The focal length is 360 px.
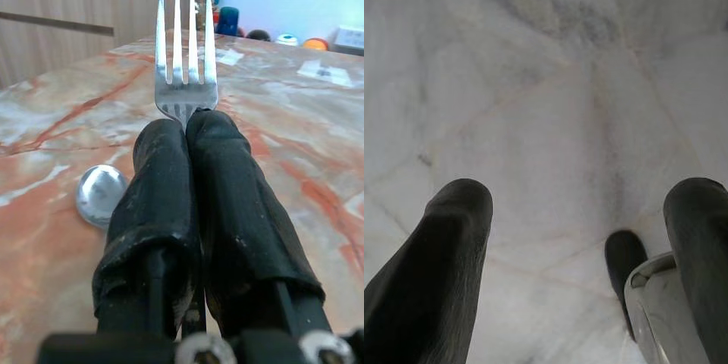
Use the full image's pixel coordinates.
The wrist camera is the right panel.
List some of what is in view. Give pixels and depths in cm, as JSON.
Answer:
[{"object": "marble floor", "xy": [535, 102], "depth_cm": 62.6}]

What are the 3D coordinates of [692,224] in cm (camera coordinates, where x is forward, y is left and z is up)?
(8.5, -3.6, -1.0)

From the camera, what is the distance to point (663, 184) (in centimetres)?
59.5

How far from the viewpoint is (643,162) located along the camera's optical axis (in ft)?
1.97

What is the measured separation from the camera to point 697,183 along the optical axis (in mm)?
97

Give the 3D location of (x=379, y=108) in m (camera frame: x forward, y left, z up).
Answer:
(0.670, 0.312, 0.139)

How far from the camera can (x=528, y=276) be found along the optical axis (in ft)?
2.06

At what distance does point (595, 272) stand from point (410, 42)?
21.23 inches

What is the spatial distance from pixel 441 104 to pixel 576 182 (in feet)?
0.94

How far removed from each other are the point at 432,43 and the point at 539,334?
0.56m

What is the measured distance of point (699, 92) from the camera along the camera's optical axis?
23.04 inches

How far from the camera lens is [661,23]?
0.59 meters

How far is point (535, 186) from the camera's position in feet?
2.06

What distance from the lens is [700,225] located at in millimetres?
80

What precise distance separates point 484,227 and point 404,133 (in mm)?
631
